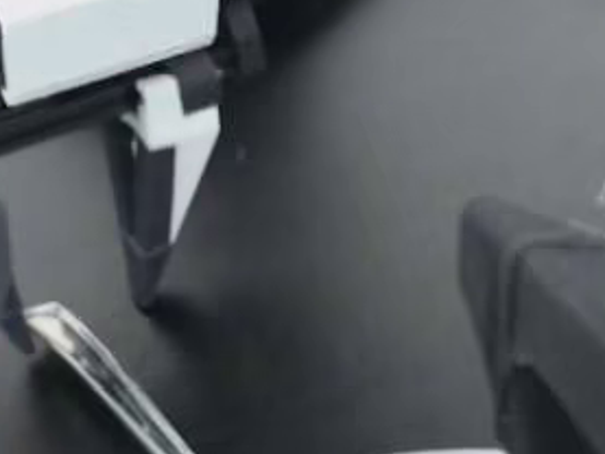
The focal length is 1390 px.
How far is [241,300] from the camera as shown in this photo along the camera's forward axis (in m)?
0.480

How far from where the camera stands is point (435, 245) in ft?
1.581

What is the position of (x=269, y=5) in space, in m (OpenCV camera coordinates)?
(-0.015, -0.099, 0.623)

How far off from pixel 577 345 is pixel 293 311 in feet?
1.259

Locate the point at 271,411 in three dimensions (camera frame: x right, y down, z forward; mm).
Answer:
(-10, 58, 438)

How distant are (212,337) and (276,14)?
20.3 centimetres

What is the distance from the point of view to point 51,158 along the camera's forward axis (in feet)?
1.871

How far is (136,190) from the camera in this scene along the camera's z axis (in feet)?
1.401

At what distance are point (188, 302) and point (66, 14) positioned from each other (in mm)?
156

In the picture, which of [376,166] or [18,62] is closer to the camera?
[18,62]

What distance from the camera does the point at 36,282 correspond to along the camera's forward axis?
1.672 feet

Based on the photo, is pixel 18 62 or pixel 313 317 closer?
pixel 18 62

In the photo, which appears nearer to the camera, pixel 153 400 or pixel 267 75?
pixel 153 400

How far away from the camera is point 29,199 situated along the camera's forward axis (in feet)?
1.808

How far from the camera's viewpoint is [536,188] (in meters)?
0.495

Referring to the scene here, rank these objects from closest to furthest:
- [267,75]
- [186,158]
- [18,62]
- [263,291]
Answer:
[18,62] → [186,158] → [263,291] → [267,75]

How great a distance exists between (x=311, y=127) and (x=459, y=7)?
95 mm

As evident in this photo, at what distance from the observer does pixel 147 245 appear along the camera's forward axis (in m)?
0.441

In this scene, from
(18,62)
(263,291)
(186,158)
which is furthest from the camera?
(263,291)

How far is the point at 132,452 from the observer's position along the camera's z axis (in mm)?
435

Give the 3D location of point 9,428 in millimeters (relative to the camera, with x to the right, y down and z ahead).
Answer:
(-96, 67, 454)

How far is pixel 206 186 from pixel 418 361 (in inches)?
5.19

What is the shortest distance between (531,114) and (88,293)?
0.178m
